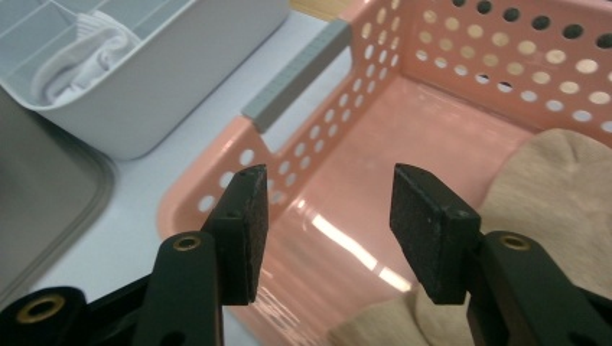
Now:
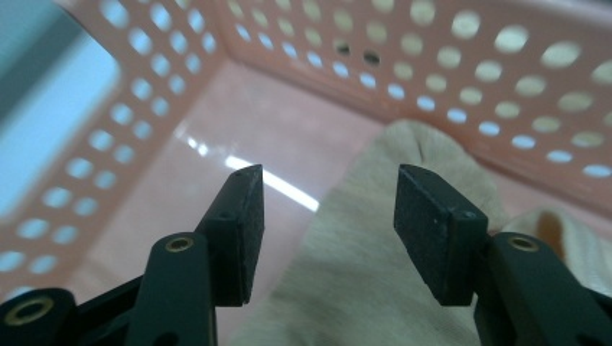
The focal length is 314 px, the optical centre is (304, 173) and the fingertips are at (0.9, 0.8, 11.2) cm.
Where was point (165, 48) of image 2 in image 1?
[376, 59]
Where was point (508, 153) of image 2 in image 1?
out of view
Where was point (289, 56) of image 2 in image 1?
[449, 72]
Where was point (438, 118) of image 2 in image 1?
[588, 128]
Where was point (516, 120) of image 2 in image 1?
out of view
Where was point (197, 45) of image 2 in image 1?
[389, 61]
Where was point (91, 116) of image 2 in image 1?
[332, 98]
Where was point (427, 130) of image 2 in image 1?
[581, 137]
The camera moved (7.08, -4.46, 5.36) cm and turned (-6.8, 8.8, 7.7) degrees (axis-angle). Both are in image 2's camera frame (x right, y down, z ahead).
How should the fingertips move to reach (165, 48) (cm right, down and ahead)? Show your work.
Same point in image 1: (376, 59)
Lens distortion: small
Corrected for the turn = (376, 59) rotated by (6.8, -8.8, -7.7) degrees = (310, 12)
Disparity in x = 310 - 165 = 145 px
Pixels from centre = 310 - 304 = 6 px
Depth = (focal length · move right - pixels from centre · move ahead) / disparity = (314 · 7.08 - 6 · 5.36) / 145 = (2223.12 - 32.16) / 145 = 2190.96 / 145 = 15.1 cm
Right of the camera = (x - centre x) · depth / focal length = (165 - 304) · 15.1 / 314 = -6.7 cm
Down from the camera = (y - centre y) · depth / focal length = (48 - 173) · 15.1 / 314 = -6.0 cm
Offset = (right, down, depth) - fingertips = (-6.7, -6.0, 15.1) - (0.9, 0.8, 11.2) = (-7.6, -6.8, 3.9) cm
Between the fingers? no
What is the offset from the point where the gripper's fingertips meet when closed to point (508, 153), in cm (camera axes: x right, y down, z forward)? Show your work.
Same point in image 1: out of view, so can't triangulate
Depth by eye ≈ 14.7 cm
Right of the camera ≈ 9.7 cm
Down from the camera ≈ -1.0 cm
Offset = (right, down, depth) - fingertips = (9.7, -1.0, 14.7) - (0.9, 0.8, 11.2) = (8.8, -1.8, 3.5) cm
Between the fingers? no
